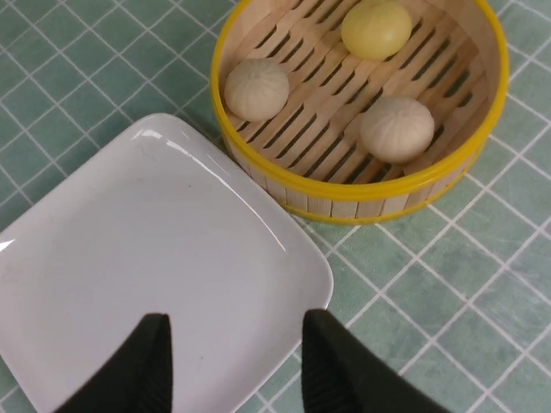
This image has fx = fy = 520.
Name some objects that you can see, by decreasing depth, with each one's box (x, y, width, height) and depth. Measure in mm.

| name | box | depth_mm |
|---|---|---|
| yellow bamboo steamer basket | [210, 0, 299, 224] | 423 |
| yellow bun | [341, 0, 72, 60] | 415 |

